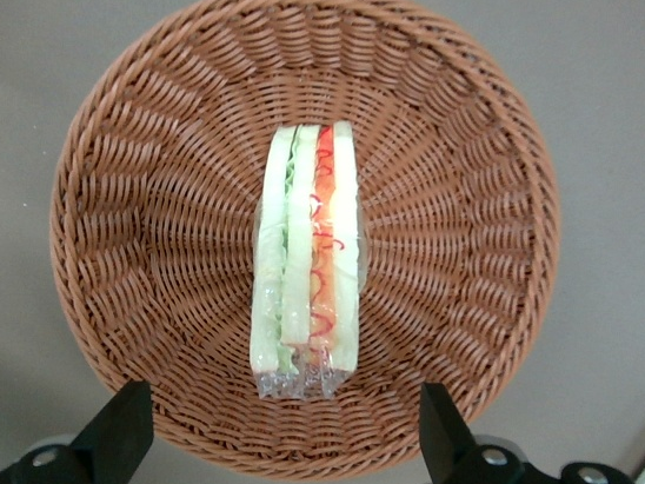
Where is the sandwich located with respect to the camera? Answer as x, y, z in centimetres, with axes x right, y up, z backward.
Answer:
(-0.7, -0.9, -21.7)
